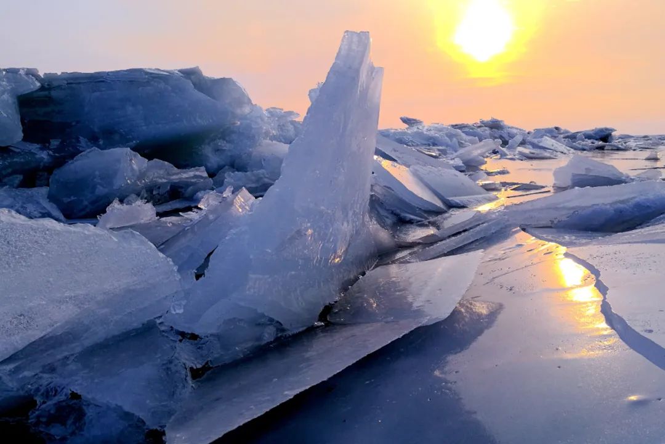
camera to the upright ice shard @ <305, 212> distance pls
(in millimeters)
1814 mm
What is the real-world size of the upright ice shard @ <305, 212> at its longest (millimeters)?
950 mm
